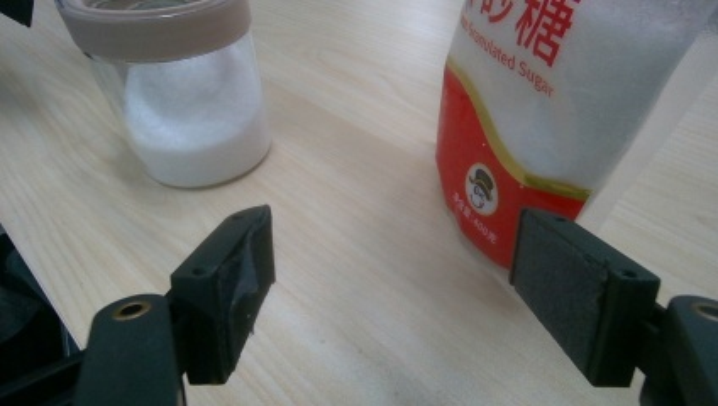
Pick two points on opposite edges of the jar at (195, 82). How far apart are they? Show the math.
True size ≈ 7.3 cm
Opposite edges: (108, 97), (258, 72)
Apparent size = √((258 - 108)² + (97 - 72)²) = 152 px
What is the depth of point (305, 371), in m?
0.142
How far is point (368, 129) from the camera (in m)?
0.253
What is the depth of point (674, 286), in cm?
16.9
